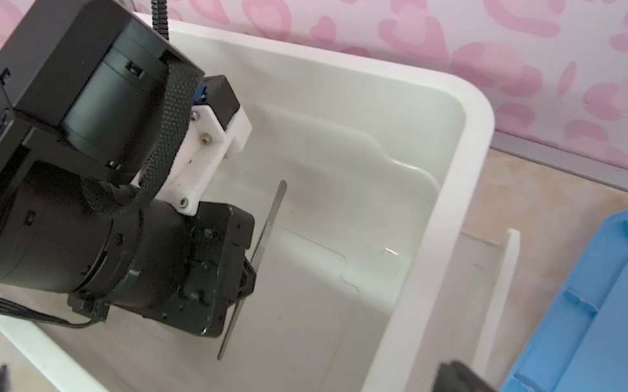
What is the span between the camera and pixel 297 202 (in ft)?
1.373

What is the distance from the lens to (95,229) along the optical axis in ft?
0.600

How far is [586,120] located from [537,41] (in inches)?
3.23

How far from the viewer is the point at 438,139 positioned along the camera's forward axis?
0.936 feet

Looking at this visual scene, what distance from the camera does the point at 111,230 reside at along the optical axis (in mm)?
190

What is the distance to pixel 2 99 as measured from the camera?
135mm

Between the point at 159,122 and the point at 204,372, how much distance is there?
250 millimetres

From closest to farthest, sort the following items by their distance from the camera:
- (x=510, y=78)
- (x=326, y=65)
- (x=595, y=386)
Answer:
(x=326, y=65) → (x=595, y=386) → (x=510, y=78)

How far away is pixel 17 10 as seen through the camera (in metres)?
0.514

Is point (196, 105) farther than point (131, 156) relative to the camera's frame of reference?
Yes

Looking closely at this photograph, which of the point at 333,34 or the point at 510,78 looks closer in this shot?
the point at 510,78

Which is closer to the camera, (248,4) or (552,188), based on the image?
(552,188)

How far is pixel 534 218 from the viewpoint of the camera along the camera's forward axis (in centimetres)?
41.0

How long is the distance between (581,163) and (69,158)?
0.439 metres

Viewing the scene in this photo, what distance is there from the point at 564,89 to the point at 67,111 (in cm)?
40.8

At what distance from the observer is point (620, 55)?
0.378m

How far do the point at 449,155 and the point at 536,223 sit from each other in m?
0.162

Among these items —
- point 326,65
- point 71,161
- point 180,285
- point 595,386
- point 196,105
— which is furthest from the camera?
point 595,386

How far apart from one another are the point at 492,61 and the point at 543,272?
17.4 cm

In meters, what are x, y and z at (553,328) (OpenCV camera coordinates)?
(0.158, 0.082, 0.360)

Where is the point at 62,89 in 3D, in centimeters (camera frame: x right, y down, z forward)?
(-9.1, -3.6, 14.0)

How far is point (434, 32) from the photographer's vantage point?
43.3 cm

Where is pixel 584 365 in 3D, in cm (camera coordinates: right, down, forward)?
(16.9, 10.0, 34.7)
